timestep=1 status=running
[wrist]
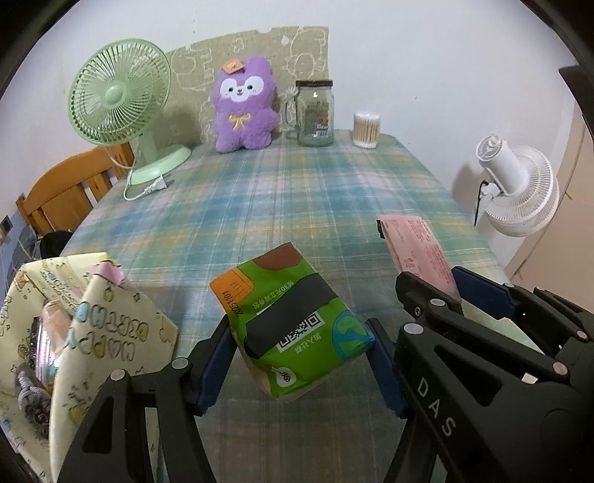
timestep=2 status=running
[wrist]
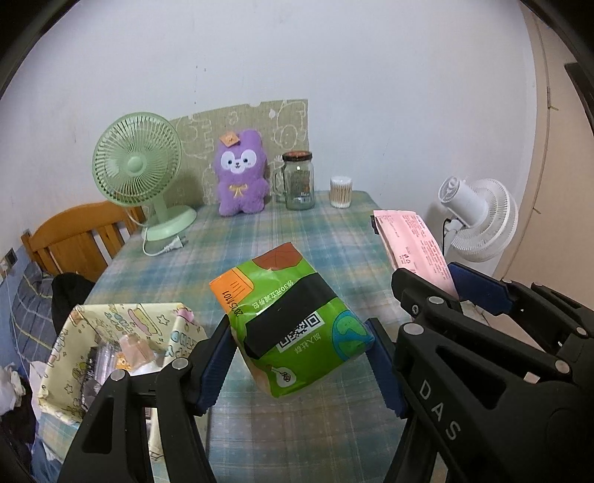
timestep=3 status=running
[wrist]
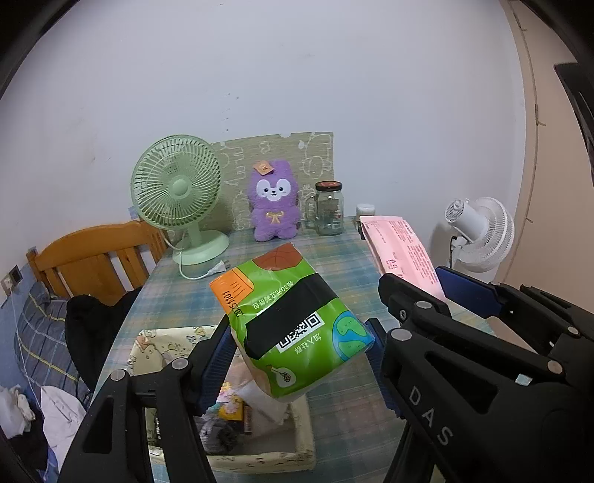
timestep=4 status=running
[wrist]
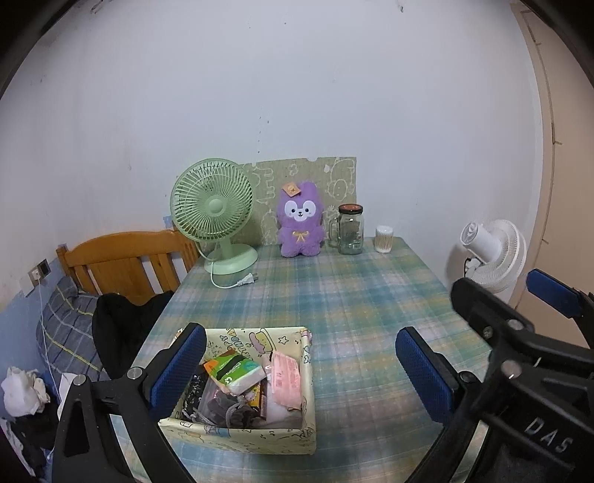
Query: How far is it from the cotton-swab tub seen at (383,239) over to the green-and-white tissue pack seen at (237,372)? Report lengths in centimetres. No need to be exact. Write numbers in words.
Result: Fifty-six centimetres.
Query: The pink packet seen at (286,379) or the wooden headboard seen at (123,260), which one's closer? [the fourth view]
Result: The pink packet.
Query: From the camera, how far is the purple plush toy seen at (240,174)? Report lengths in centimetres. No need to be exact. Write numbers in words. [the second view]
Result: Fifty-one centimetres.
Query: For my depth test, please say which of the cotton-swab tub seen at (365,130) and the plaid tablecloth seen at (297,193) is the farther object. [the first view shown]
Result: The cotton-swab tub.
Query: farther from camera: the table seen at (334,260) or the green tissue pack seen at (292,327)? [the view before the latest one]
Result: The table.
